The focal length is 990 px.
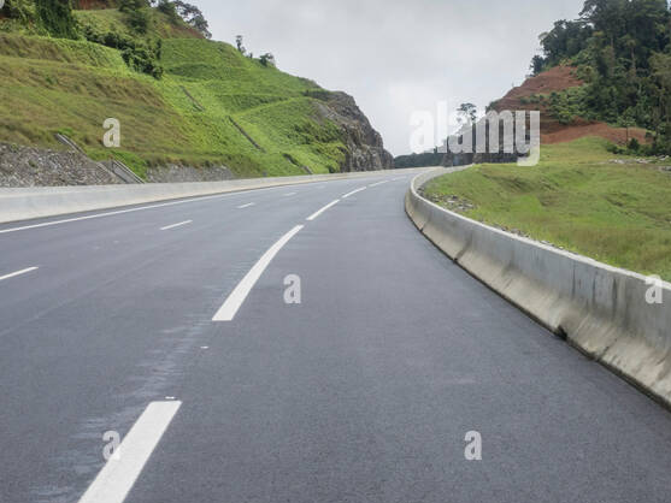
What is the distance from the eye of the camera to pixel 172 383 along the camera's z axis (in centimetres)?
801

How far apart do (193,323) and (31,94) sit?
1991 inches

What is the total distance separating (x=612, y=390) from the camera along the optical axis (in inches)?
298

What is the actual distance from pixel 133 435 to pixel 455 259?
12.1 metres

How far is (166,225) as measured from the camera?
27.0m

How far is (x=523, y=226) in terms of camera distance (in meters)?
22.7

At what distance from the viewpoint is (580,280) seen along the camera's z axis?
32.9 feet

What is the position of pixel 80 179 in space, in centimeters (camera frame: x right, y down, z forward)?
(-1237, -362, 5104)

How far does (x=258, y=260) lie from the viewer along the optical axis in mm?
17651

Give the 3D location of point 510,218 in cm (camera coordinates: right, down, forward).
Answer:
(471, -89, 2623)

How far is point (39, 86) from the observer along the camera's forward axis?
61340 mm

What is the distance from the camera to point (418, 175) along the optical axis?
76.1 meters

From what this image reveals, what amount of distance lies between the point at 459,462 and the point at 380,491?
2.23ft

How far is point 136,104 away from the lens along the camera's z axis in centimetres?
7254

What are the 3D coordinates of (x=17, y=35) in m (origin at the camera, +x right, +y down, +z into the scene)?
(-20.31, -14.12, 67.04)
